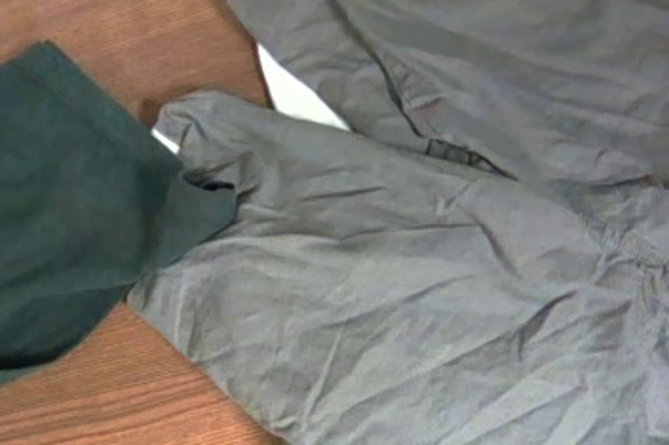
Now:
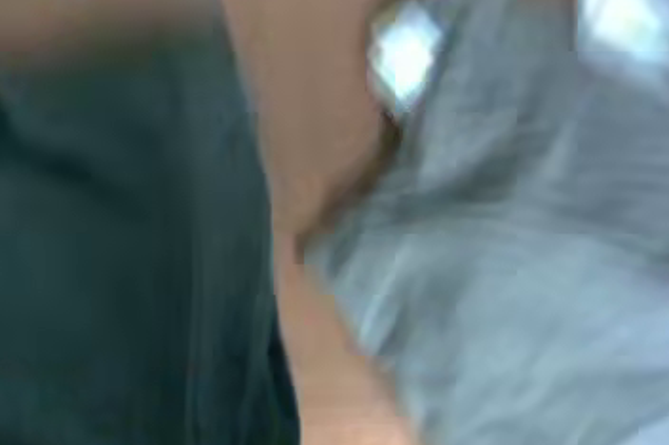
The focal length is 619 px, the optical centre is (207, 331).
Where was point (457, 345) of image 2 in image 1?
[231, 328]
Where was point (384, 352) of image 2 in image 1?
[191, 348]
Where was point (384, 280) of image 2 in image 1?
[178, 298]
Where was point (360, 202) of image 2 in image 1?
[151, 251]
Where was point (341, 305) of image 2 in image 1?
[156, 324]
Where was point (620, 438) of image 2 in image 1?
[353, 363]
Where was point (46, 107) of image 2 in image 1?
out of view
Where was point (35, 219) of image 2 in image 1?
out of view
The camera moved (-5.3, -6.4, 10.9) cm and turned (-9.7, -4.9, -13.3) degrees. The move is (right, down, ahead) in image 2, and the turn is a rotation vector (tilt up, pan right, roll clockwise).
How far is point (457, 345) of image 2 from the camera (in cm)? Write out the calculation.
In image 1: (231, 328)
Lens distortion: small
Corrected for the turn = (231, 328) rotated by (9.7, 4.9, 13.3) degrees = (297, 235)
Shift in x = 297 - 457 = -160 px
Pixels from centre = 297 - 207 = 90 px
Depth = (focal length * move right - pixels from centre * move ahead) / shift = (619 * (-5.3) - 90 * 10.9) / (-160) = (-3280.7 - 981) / (-160) = -4261.7 / (-160) = 26.6 cm
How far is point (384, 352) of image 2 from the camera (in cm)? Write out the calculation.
In image 1: (191, 348)
Lens distortion: small
Corrected for the turn = (191, 348) rotated by (9.7, 4.9, 13.3) degrees = (252, 245)
Shift in x = 252 - 384 = -132 px
Pixels from centre = 252 - 207 = 45 px
Depth = (focal length * move right - pixels from centre * move ahead) / shift = (619 * (-5.3) - 45 * 10.9) / (-132) = (-3280.7 - 490.5) / (-132) = -3771.2 / (-132) = 28.6 cm
